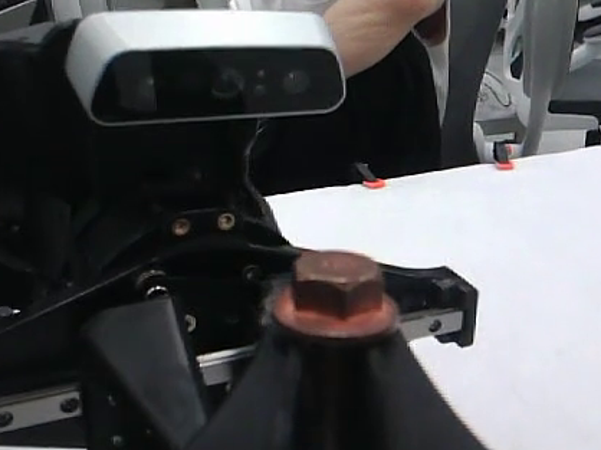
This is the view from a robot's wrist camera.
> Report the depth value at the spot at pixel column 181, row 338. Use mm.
161
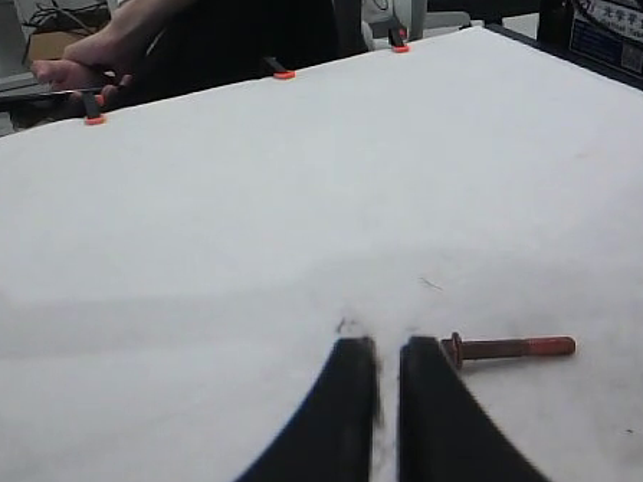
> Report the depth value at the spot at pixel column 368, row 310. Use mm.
426
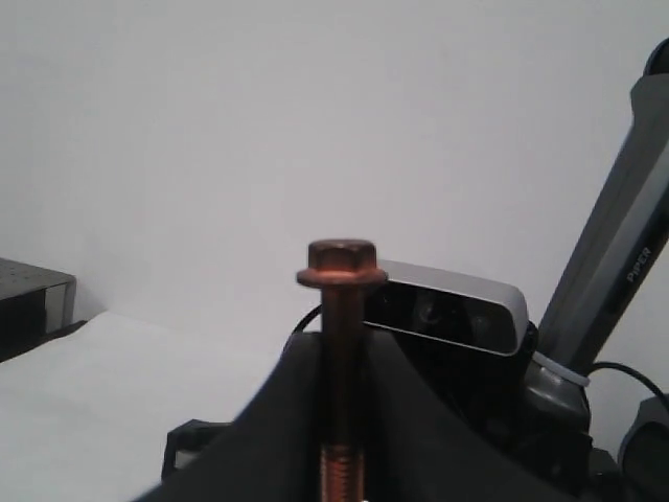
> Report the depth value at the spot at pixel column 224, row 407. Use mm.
581
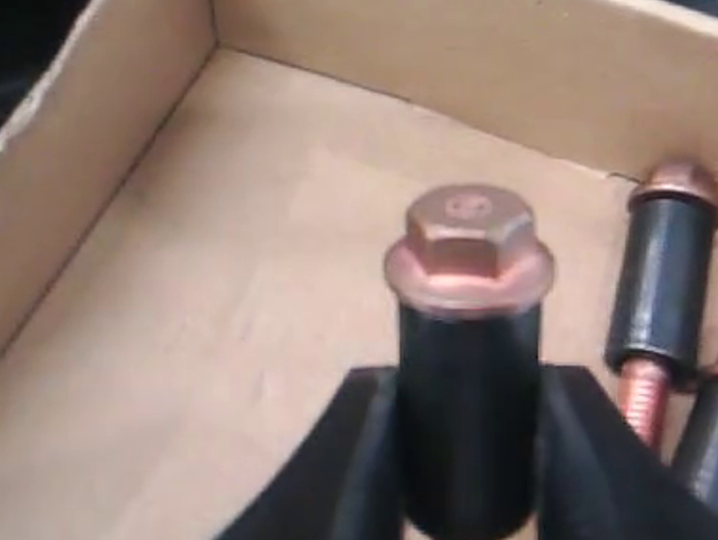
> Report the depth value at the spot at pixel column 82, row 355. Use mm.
182
